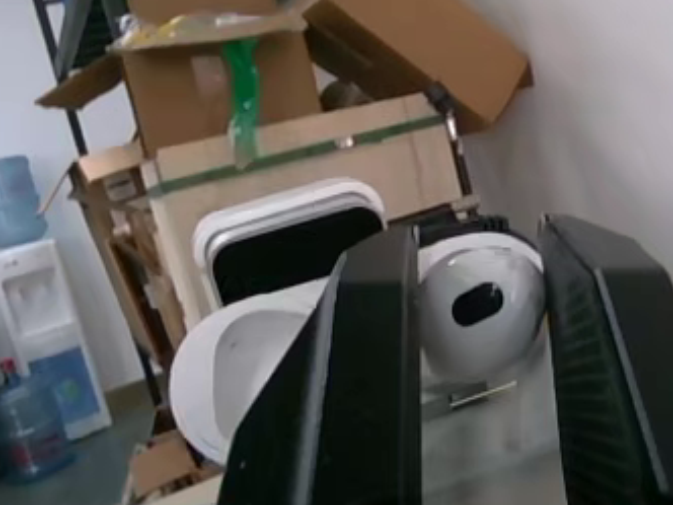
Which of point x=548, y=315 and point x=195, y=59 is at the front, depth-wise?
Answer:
point x=548, y=315
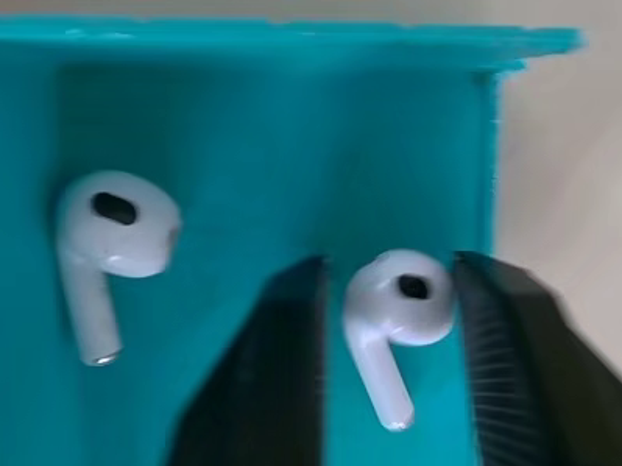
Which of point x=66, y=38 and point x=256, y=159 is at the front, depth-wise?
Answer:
point x=66, y=38
